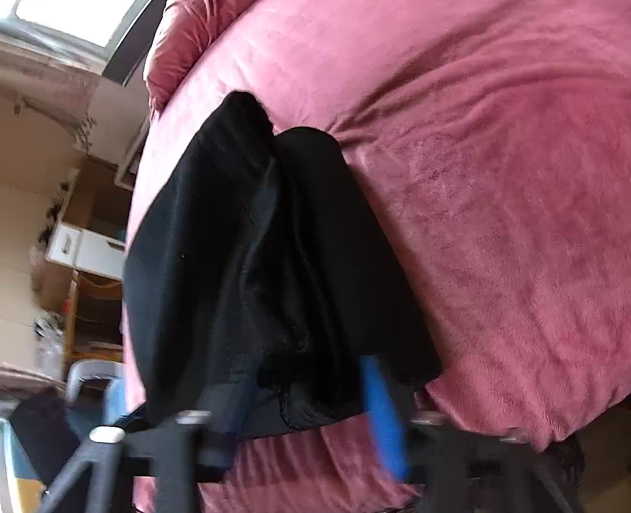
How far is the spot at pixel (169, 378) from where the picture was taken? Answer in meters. around 0.191 meters
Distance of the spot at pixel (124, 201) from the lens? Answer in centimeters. around 207.6 centimeters
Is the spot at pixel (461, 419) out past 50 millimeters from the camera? yes
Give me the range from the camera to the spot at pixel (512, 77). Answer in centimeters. around 15.0 centimeters
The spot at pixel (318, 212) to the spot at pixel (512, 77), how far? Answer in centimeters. around 17.4 centimeters
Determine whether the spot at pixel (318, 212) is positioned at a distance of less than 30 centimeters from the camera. yes
